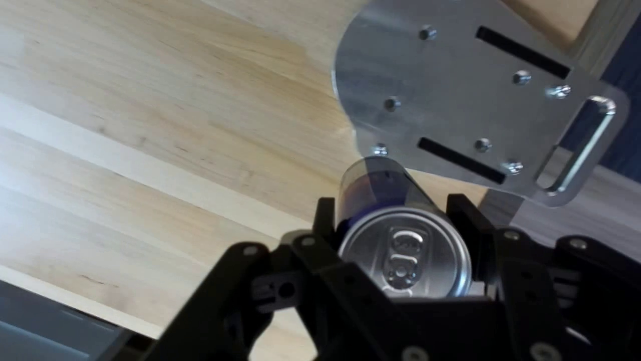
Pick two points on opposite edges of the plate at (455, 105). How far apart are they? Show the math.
Real size ≈ 28.2 cm
Edge pixels: (336, 50), (618, 132)
Size in the image = √((618 − 336)² + (132 − 50)²) = 294 px
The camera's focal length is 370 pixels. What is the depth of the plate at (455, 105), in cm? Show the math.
Distance from the camera = focal length × real size / size in the image = 370 × 28.2 / 294 = 35.5 cm
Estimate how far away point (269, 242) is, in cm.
41.6
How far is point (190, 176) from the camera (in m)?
0.402
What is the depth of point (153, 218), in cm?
41.6
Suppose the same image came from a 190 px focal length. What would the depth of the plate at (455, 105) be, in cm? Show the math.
Distance from the camera = focal length × real size / size in the image = 190 × 28.2 / 294 = 18.2 cm
